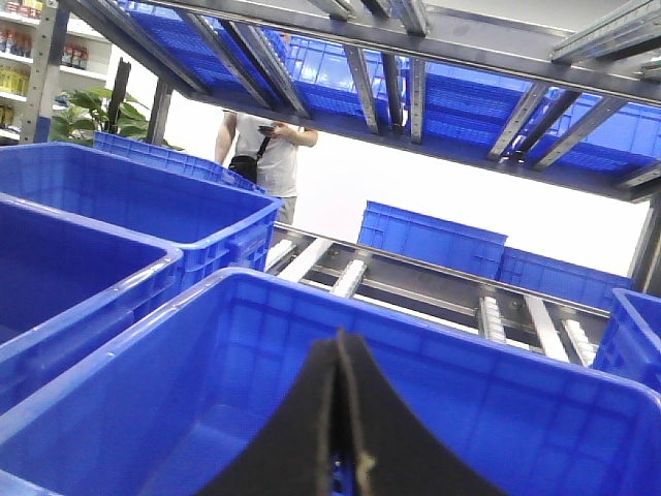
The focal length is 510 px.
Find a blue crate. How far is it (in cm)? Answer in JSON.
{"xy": [446, 243], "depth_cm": 154.4}
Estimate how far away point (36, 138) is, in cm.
158.8
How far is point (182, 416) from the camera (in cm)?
48.5
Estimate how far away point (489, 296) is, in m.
1.158
